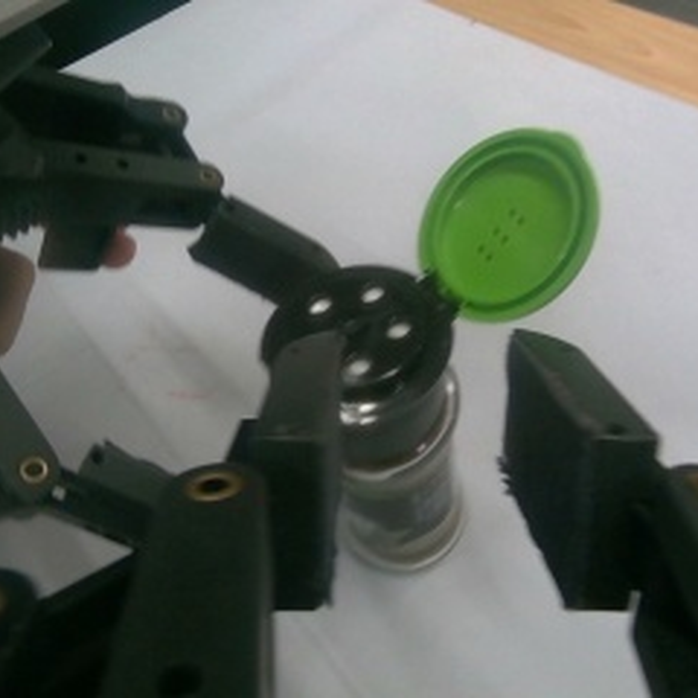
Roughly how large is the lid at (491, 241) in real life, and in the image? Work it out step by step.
Real size ≈ 3.7 cm
Edges: (441, 285), (586, 160)
Apparent size = sqrt((586 - 441)^2 + (285 - 160)^2) = 191 px
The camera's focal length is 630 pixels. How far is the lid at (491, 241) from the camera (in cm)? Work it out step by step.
Distance from the camera = focal length * real size / apparent size = 630 * 3.7 / 191 = 12.2 cm
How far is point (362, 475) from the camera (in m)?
0.143
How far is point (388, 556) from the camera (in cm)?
19.4
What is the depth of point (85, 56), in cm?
43.2
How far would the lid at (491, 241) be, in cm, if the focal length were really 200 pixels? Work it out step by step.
Distance from the camera = focal length * real size / apparent size = 200 * 3.7 / 191 = 3.9 cm
